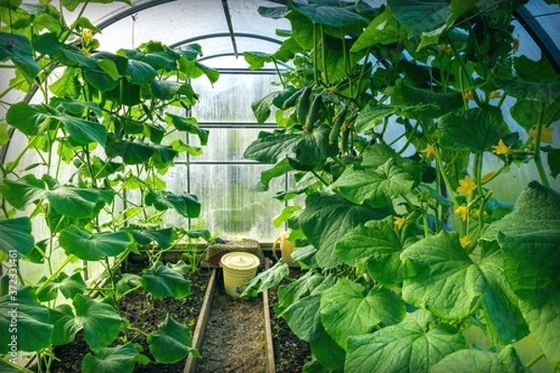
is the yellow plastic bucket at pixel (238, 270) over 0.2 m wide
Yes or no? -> yes
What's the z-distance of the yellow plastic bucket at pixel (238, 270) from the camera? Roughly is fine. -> ~3.3 m
